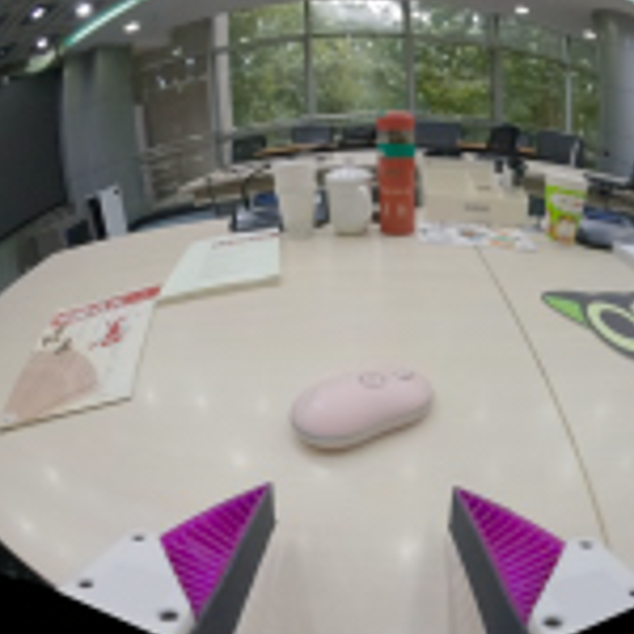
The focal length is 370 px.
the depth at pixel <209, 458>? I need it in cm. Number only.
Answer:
24.7
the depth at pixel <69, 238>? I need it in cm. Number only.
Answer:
341.4
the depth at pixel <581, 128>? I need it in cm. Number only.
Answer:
409.4
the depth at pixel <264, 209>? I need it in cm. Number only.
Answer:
76.3
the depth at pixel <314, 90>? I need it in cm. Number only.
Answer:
457.0
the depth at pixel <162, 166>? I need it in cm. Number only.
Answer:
500.5
